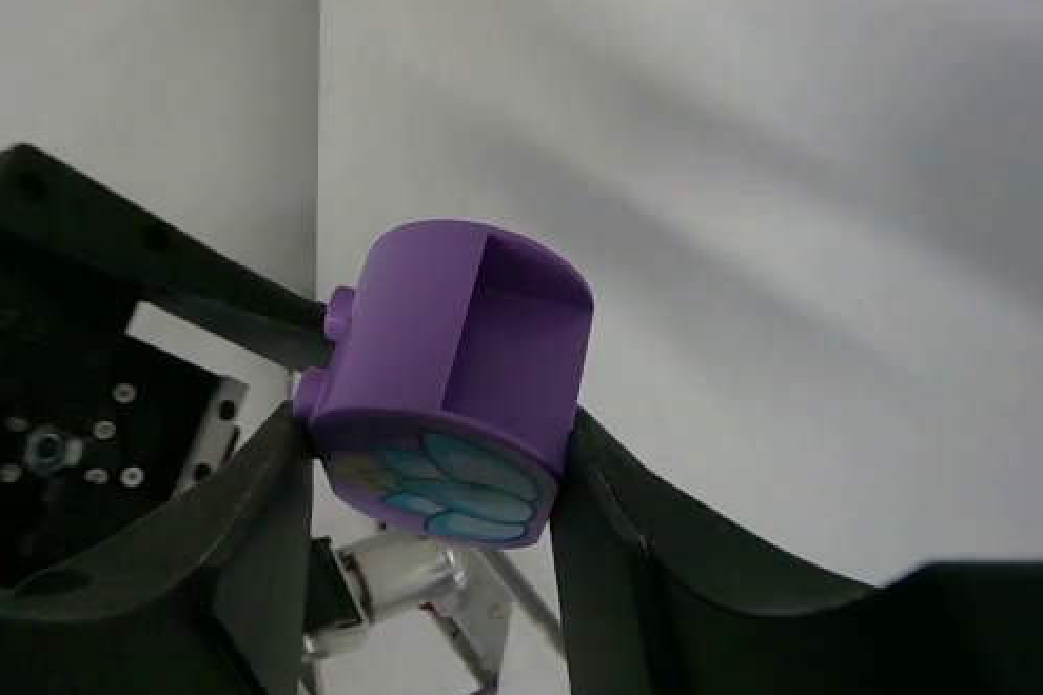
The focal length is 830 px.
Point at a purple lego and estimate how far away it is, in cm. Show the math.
Position in the image: (439, 413)
Endpoints: (335, 352), (573, 409)
Size in the image = √((573 − 335)² + (409 − 352)²) = 245 px
True size ≈ 3.7 cm
Distance from the camera = focal length × true size / size in the image = 830 × 3.7 / 245 = 12.5 cm
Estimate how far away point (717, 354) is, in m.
0.39
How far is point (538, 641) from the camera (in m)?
0.58
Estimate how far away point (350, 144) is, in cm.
68.6
